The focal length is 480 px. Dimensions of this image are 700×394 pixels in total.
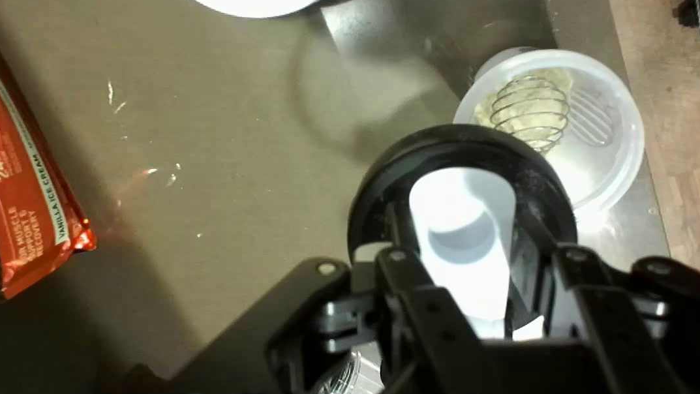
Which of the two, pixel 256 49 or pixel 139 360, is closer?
pixel 256 49

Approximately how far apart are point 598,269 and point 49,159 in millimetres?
480

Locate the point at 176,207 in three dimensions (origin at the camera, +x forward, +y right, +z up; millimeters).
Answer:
(457, -161, -9)

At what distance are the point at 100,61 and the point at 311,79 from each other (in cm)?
18.3

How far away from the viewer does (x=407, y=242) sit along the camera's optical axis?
140 millimetres

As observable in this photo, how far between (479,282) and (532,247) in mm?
36

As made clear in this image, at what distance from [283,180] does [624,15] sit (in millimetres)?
1125

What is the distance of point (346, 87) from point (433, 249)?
0.777 ft

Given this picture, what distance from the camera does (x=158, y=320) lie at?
1.712ft

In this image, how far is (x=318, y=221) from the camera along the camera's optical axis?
1.411ft

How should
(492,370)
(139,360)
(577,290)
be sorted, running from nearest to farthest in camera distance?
(492,370) → (577,290) → (139,360)

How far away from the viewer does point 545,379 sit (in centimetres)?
8.5

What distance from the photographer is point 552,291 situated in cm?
12.0

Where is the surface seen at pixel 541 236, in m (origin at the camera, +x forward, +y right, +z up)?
(0.138, 0.056, -0.012)

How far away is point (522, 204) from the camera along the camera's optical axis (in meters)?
0.162

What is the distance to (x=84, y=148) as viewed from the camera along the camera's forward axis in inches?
17.81

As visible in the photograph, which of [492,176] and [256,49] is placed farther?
[256,49]

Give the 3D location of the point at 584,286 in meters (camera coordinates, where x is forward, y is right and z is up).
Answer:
(0.103, 0.052, -0.020)

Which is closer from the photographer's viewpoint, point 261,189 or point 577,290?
point 577,290

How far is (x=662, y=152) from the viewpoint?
4.113ft

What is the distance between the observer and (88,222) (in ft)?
1.594

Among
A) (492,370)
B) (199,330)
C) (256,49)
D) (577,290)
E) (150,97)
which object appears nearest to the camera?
(492,370)

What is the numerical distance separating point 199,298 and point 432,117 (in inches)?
11.83
